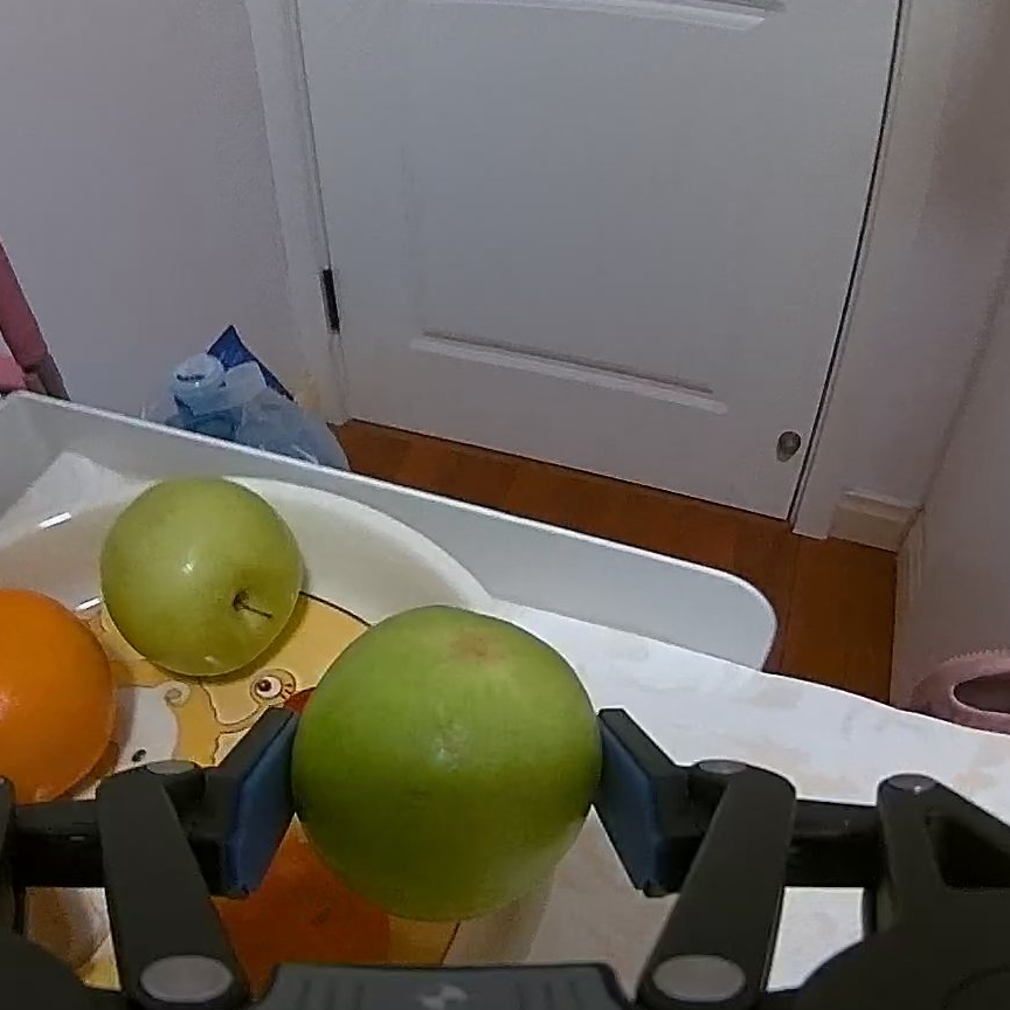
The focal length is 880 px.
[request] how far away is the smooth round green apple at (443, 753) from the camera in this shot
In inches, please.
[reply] Maybe 4.5 inches.
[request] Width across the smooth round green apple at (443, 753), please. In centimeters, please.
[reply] Just about 4.4 centimeters.
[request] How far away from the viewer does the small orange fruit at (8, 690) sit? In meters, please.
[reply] It's roughly 0.193 meters from the lens.
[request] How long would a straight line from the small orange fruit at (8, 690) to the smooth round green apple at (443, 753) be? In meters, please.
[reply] That's roughly 0.133 meters.
